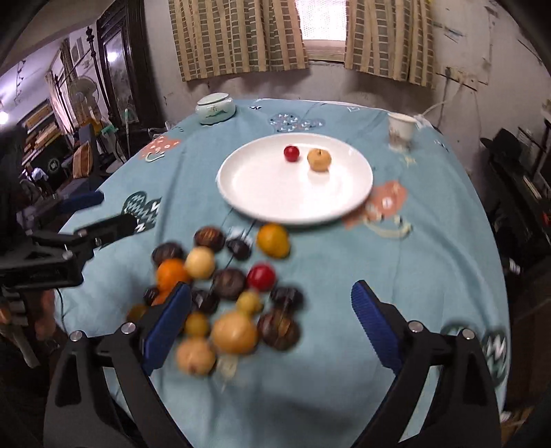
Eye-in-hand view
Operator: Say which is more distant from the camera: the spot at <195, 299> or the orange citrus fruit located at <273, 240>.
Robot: orange citrus fruit located at <273, 240>
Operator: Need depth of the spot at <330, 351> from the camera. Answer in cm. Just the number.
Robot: 17.4
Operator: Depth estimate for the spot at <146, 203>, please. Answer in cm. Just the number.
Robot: 36.5
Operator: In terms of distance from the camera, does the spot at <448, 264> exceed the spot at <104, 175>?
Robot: No
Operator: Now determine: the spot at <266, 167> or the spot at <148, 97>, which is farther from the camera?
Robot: spot at <148, 97>
